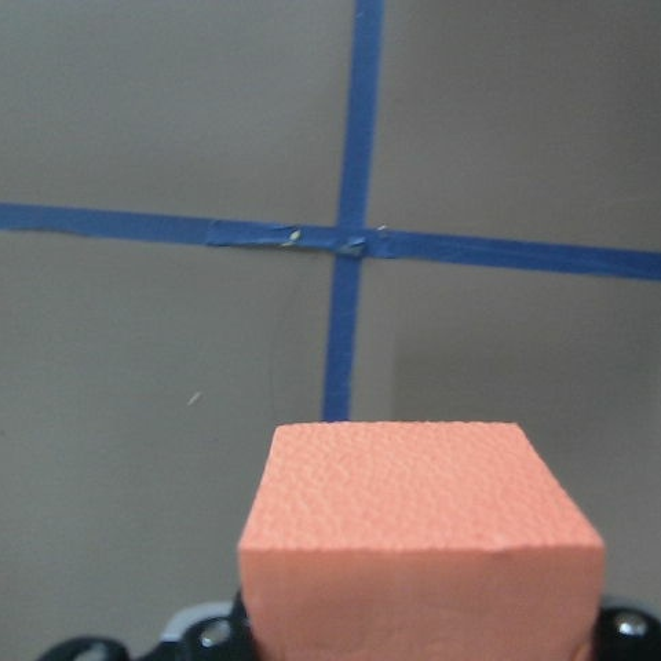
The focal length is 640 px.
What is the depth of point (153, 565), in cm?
23.2
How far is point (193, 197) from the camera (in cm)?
22.7
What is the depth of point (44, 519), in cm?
23.4
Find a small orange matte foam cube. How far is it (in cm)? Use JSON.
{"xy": [401, 540], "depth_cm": 10.9}
